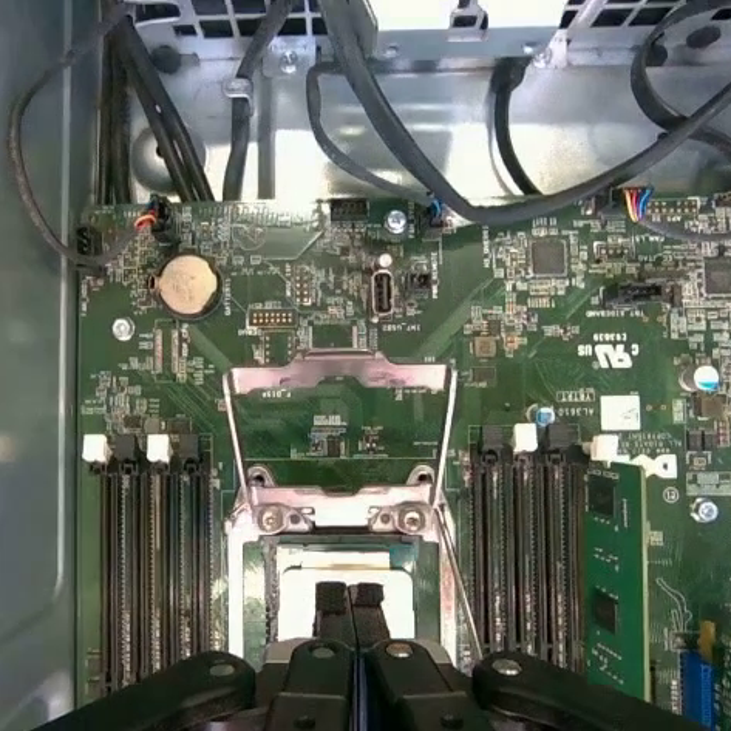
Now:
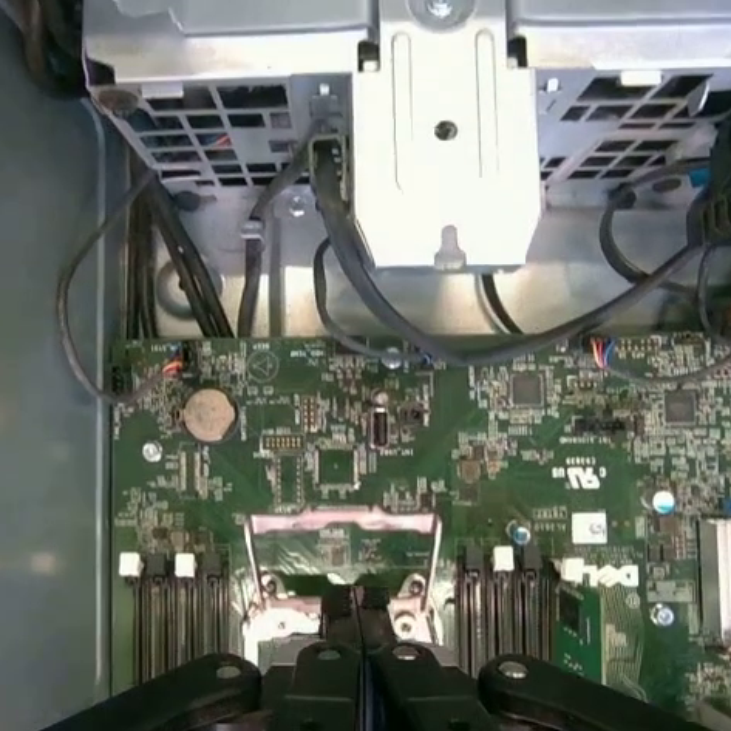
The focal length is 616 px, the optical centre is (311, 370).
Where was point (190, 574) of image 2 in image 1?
[165, 458]
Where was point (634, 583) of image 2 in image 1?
[672, 475]
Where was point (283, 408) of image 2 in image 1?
[273, 279]
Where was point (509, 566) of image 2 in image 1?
[531, 446]
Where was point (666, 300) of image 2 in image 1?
[705, 164]
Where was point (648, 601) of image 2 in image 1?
[688, 496]
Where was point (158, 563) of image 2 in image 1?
[128, 446]
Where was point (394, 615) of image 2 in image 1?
[399, 511]
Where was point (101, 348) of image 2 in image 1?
[66, 209]
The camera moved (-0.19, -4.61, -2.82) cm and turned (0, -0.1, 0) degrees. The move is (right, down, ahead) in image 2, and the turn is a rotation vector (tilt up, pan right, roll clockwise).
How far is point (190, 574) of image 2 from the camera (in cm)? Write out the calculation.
Same point in image 1: (165, 458)
Lens distortion: small
Corrected for the turn = (165, 458) rotated by (0, 0.1, 0) degrees = (166, 458)
Disparity in y = 458 - 574 = -116 px
Pixels from centre = 458 - 370 = 88 px
Depth = (focal length * move down - pixels from centre * move ahead) / disparity = (616 * (-4.61) - 88 * (-2.82)) / (-116) = (-2839.76 - (-248.16)) / (-116) = -2591.6 / (-116) = 22.3 cm
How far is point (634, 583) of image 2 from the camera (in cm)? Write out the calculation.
Same point in image 1: (672, 475)
Lens distortion: small
Corrected for the turn = (672, 475) rotated by (0, 0.1, 0) degrees = (673, 475)
Disparity in y = 475 - 583 = -108 px
Pixels from centre = 475 - 370 = 105 px
Depth = (focal length * move down - pixels from centre * move ahead) / disparity = (616 * (-4.61) - 105 * (-2.82)) / (-108) = (-2839.76 - (-296.1)) / (-108) = -2543.66 / (-108) = 23.6 cm
